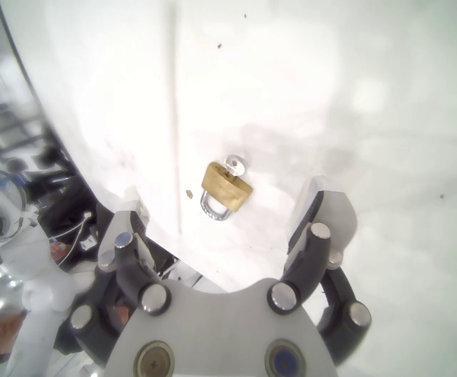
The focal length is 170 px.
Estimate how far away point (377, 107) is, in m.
0.078
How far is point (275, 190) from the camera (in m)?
0.139
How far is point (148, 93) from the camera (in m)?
0.154
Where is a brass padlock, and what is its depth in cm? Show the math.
Location: (226, 187)
Edges: (202, 181), (239, 207)
Size in the image = sqrt((239 - 202)^2 + (207 - 181)^2) = 45 px
Physical size ≈ 4.1 cm
Depth = focal length * physical size / size in the image = 170 * 4.1 / 45 = 15.5 cm
